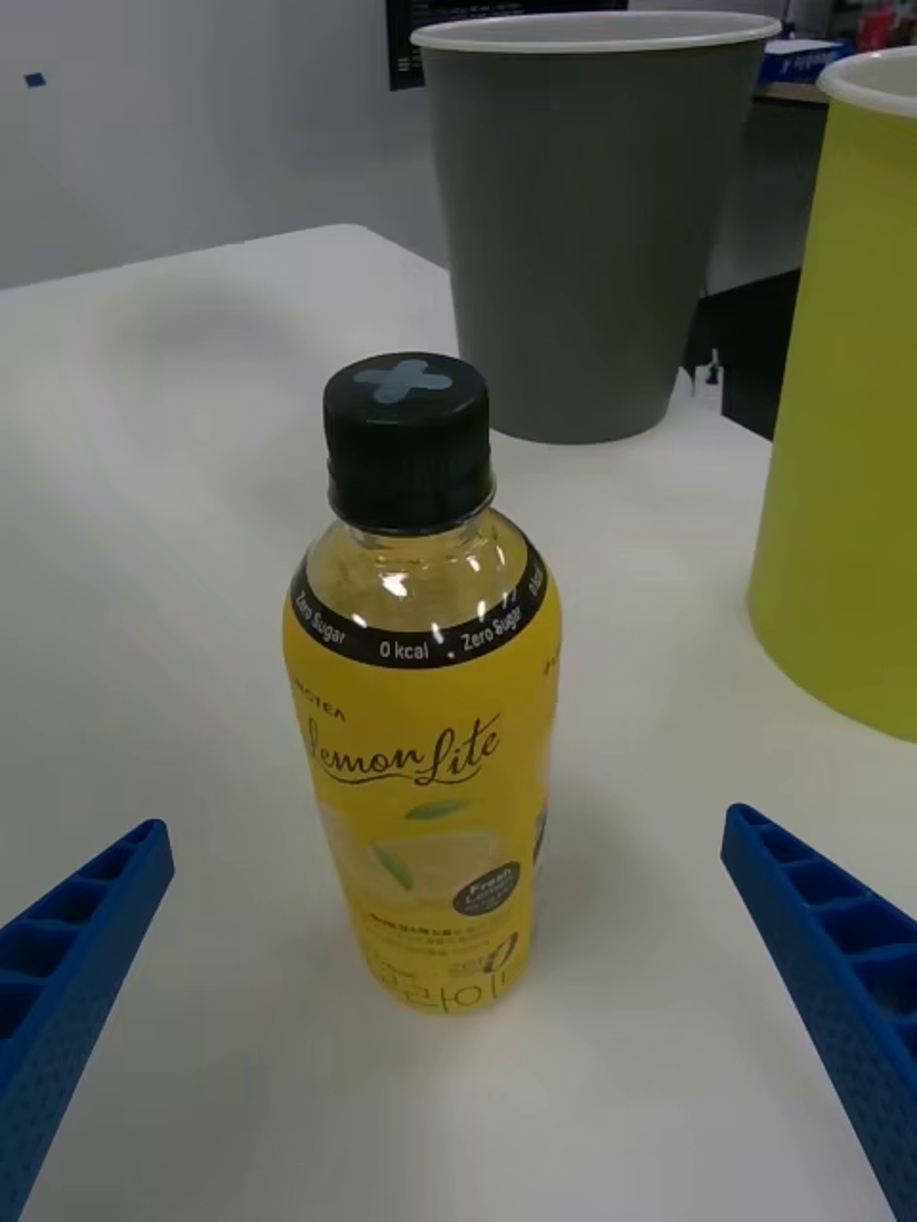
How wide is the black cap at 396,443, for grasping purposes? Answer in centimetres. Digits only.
2.8
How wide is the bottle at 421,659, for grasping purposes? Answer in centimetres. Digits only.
5.7
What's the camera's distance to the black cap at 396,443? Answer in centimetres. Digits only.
12.7
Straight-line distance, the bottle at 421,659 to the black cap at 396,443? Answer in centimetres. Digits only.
4.1
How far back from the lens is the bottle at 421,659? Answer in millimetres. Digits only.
144
